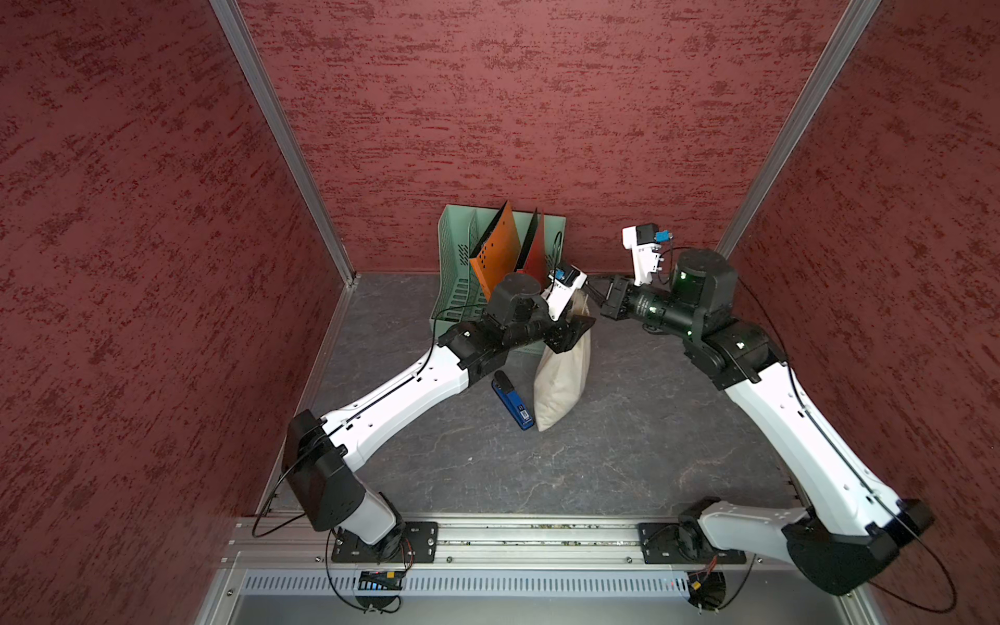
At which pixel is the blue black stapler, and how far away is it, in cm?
(511, 399), 91.3 cm
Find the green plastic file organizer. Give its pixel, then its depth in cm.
(460, 229), 105.0 cm
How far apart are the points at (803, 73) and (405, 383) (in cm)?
102.7
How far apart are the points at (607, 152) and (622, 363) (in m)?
0.552
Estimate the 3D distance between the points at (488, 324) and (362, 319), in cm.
70.6
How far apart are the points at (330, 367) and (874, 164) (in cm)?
128.7
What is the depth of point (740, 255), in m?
1.109
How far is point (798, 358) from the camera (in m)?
0.889
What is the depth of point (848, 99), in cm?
75.7
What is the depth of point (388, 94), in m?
0.839
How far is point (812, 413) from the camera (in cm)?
42.4
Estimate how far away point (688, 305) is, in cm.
48.8
